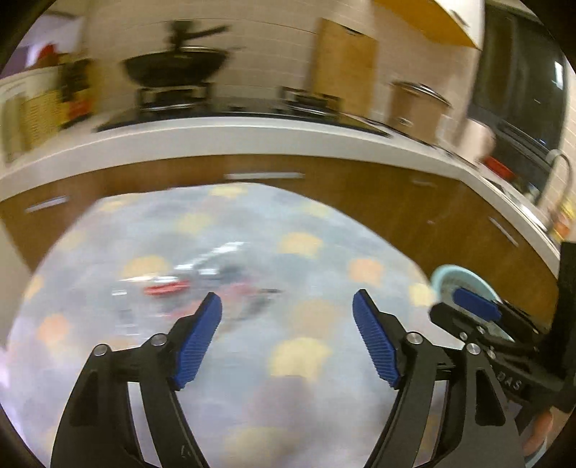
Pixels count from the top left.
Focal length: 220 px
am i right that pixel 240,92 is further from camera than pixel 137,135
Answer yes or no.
Yes
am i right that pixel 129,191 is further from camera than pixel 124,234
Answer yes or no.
Yes
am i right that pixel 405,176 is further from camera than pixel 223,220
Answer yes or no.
Yes
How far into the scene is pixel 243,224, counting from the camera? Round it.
Estimated at 30 cm.
